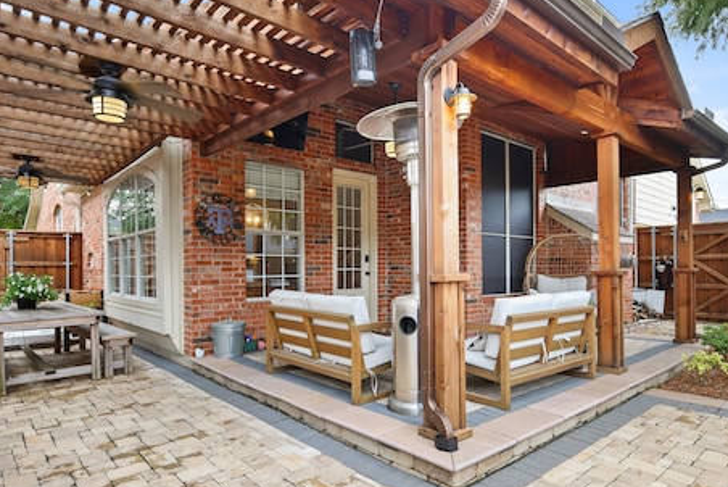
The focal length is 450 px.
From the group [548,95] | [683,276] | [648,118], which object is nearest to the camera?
[548,95]

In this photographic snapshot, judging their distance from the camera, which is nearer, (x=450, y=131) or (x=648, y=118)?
(x=450, y=131)

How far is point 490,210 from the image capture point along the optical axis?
6686 millimetres

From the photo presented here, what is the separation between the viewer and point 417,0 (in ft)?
9.44

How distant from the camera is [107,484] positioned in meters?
2.59

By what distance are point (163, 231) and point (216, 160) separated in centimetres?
118

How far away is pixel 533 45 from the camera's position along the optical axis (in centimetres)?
329

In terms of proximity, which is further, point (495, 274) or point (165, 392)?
point (495, 274)

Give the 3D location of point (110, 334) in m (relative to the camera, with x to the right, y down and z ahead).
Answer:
(-2.88, 1.06, 5.20)

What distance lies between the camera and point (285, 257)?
6168 millimetres

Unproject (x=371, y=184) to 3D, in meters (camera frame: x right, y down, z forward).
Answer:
(0.13, -0.88, 6.91)

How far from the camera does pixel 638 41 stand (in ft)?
13.6

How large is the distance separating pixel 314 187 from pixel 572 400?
166 inches

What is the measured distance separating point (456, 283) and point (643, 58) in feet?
11.8

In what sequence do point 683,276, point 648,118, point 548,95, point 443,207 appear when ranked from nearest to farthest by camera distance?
1. point 443,207
2. point 548,95
3. point 648,118
4. point 683,276

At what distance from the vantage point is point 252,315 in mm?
5785

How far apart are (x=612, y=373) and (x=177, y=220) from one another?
17.0ft

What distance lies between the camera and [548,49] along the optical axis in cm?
334

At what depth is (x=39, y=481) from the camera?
2660mm

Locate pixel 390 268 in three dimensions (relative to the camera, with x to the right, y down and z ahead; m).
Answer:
(0.43, 0.41, 6.90)

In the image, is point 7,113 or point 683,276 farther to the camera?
point 683,276

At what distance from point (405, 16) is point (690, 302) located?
222 inches

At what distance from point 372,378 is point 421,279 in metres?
1.21
